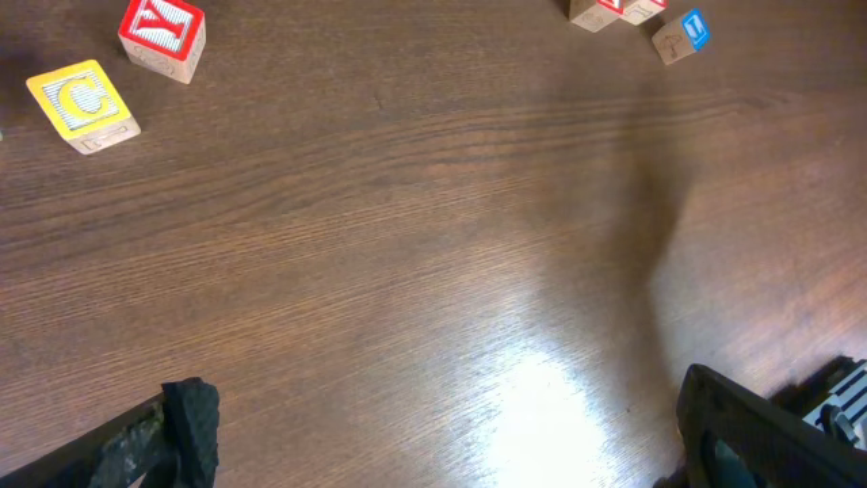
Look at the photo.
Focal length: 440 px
Required end-effector translation to the yellow-faced block?
[A] 0.165 m to the right / 0.045 m up / 0.141 m forward [B] 0.165 m to the left / 0.045 m up / 0.141 m forward [C] 0.165 m to the left / 0.045 m down / 0.141 m forward [D] 0.165 m to the right / 0.045 m down / 0.141 m forward
B
Required end-effector translation to the cube at (160, 33)?
[A] 0.136 m to the right / 0.071 m up / 0.171 m forward [B] 0.136 m to the left / 0.071 m down / 0.171 m forward [C] 0.136 m to the right / 0.071 m down / 0.171 m forward [D] 0.136 m to the left / 0.071 m up / 0.171 m forward
D
